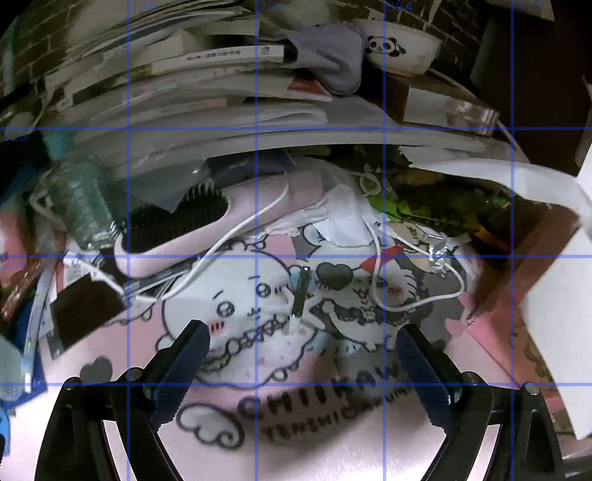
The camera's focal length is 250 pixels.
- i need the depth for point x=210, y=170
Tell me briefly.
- 200 mm or so.
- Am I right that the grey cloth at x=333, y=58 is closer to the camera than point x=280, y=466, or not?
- No.
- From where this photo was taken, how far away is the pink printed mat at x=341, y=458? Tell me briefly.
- Somewhere near 98 mm.
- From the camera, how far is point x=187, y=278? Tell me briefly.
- Estimated at 163 mm.
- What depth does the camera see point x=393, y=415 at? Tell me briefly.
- Somewhere near 118 mm.
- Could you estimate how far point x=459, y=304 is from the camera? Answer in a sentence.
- I'd say 187 mm.
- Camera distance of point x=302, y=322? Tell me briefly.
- Depth: 159 mm.
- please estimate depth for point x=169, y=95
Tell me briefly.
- 164 mm, roughly.
